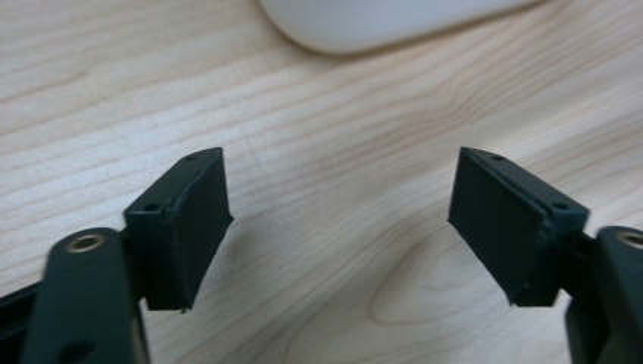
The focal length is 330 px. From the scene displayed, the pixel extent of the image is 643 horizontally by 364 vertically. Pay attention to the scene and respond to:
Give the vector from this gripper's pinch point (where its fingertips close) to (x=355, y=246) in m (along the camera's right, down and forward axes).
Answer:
(0.008, 0.029, 0.017)

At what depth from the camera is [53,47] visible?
0.139 meters

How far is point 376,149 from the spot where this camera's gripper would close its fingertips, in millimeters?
38

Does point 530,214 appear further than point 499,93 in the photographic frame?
No

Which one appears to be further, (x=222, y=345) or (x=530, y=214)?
(x=222, y=345)

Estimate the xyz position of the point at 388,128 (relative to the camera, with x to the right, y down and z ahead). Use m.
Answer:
(0.029, -0.024, 0.144)

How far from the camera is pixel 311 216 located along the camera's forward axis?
0.127m

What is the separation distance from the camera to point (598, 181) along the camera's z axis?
14.3cm

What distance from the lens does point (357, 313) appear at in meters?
0.116

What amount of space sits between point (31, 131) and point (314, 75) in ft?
0.381

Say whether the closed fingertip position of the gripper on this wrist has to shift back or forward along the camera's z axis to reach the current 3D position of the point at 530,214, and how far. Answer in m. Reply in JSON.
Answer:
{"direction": "back", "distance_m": 0.033}

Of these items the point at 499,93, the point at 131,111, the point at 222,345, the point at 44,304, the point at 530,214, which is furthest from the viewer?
the point at 499,93

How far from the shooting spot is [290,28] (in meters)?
0.158

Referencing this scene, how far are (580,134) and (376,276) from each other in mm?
119

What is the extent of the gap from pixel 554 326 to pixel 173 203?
0.136 m

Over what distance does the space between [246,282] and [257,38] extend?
4.29 inches

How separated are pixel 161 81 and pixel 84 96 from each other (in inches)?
1.20

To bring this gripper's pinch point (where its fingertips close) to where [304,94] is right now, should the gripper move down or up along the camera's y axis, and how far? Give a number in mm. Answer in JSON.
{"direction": "up", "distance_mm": 34}

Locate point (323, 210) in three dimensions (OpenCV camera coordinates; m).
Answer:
(0.001, 0.011, 0.128)

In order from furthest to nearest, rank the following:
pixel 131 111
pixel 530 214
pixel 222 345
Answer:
pixel 131 111 > pixel 222 345 > pixel 530 214

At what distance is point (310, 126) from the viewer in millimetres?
141

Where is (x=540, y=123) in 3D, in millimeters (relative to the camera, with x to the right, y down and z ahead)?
(102, -27, 152)

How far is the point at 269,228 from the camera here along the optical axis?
12.4cm

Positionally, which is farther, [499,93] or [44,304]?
[499,93]

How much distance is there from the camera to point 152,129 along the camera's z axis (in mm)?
133

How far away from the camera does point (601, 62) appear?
0.169 meters

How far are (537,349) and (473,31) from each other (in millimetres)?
149
